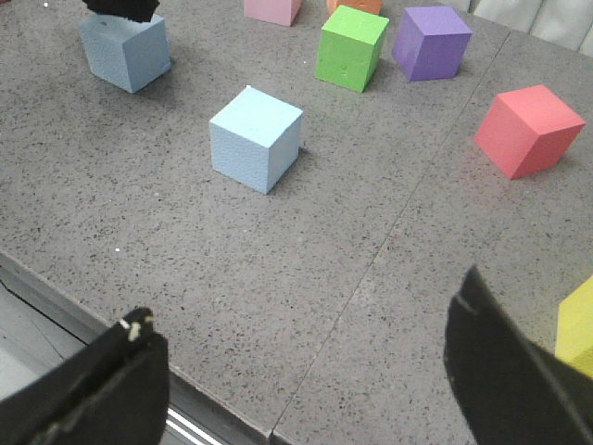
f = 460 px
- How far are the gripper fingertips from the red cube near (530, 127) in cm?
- approximately 38.8 cm
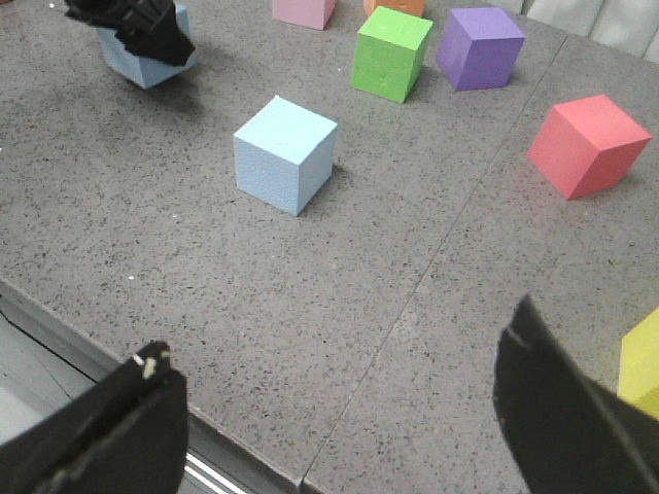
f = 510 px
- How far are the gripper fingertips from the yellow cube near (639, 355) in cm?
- approximately 30.3 cm
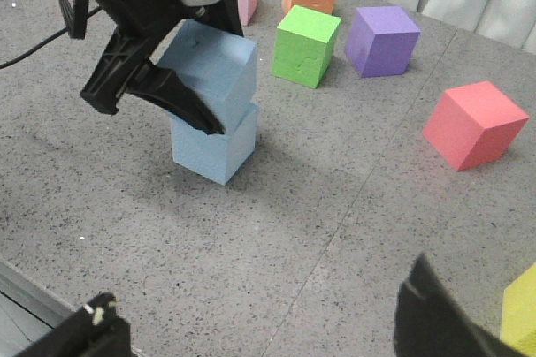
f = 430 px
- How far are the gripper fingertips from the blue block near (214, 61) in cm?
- approximately 25.8 cm
